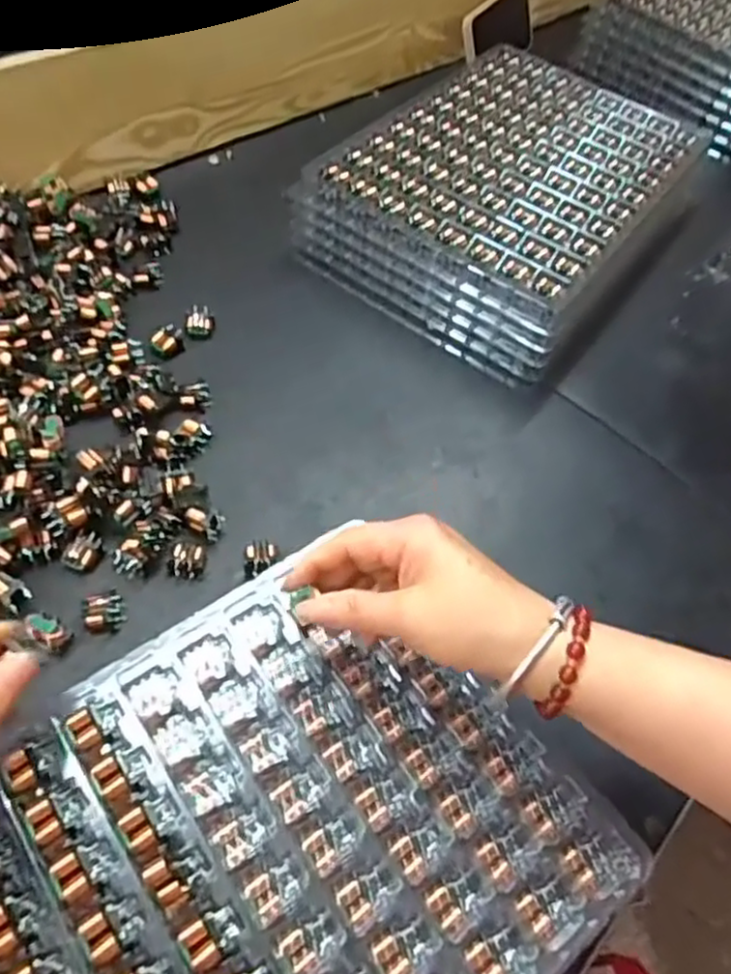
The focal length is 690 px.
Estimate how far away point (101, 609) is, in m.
0.392
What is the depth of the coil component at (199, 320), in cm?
53.5
